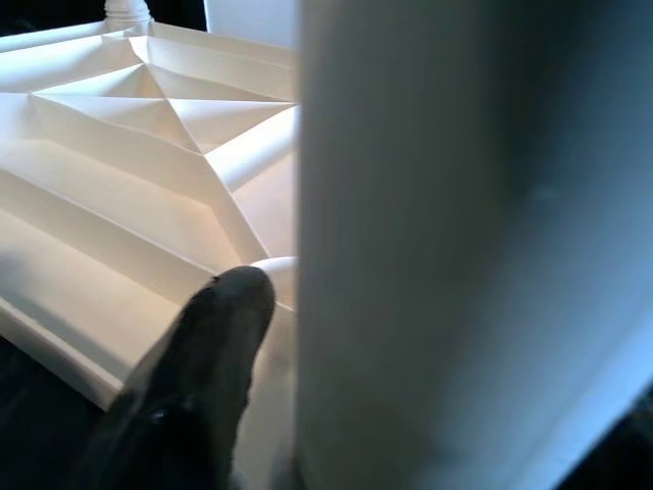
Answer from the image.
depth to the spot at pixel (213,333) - 7 centimeters
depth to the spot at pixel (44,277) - 15 centimeters
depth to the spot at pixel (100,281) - 15 centimeters
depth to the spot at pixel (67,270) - 16 centimeters
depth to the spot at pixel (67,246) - 17 centimeters
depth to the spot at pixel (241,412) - 7 centimeters
